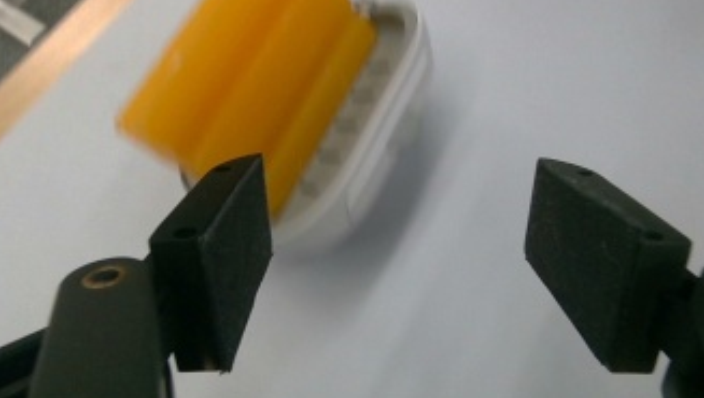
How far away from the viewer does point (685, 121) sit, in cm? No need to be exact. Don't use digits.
Twenty-two centimetres.
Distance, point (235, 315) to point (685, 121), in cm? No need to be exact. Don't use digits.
Twenty-three centimetres.
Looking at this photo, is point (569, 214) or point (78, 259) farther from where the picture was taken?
Point (78, 259).
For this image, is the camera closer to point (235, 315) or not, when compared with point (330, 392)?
Yes.
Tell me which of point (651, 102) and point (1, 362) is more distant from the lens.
Point (651, 102).
